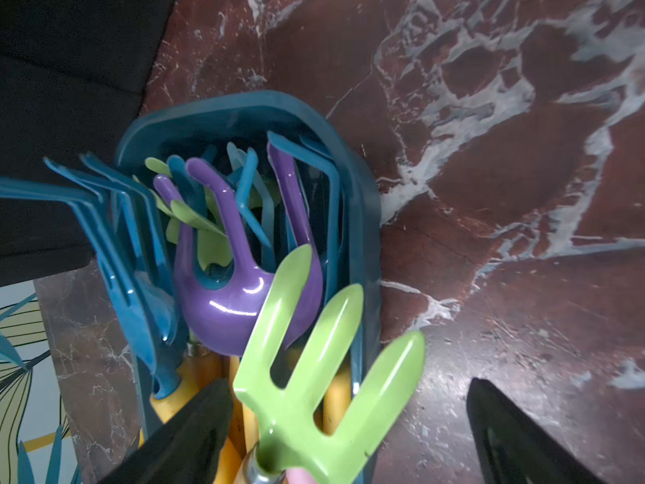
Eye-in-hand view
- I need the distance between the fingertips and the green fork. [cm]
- 5.0 centimeters from the fingertips.
